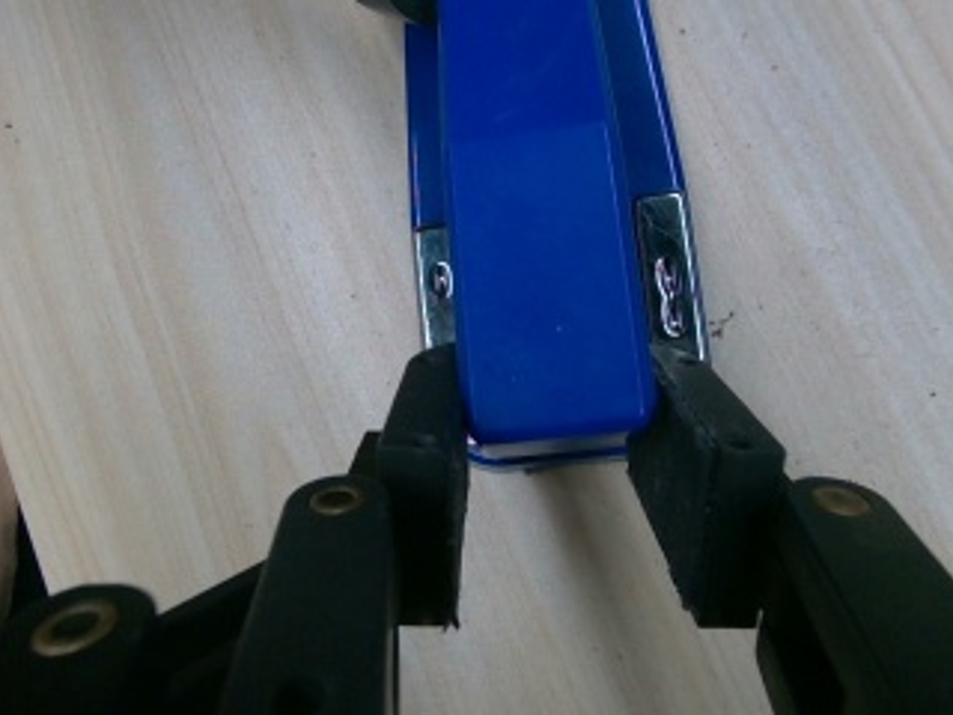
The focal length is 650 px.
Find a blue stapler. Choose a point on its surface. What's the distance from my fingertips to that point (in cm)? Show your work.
Where the fingertips would meet: at (547, 394), depth ~ 11.2 cm
Blue stapler: at (546, 189), depth ~ 8.5 cm
Forward = object depth - fingertip depth = 8.5 - 11.2 = -2.7 cm
Right of the fingertips ~ -0.2 cm
Down from the fingertips ~ -2.9 cm
Distance = sqrt(forward**2 + right**2 + down**2) = sqrt((-2.7)**2 + (-0.2)**2 + (-2.9)**2) = 4.0 cm
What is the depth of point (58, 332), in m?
0.16
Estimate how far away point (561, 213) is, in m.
0.08
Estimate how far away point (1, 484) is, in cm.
16.1
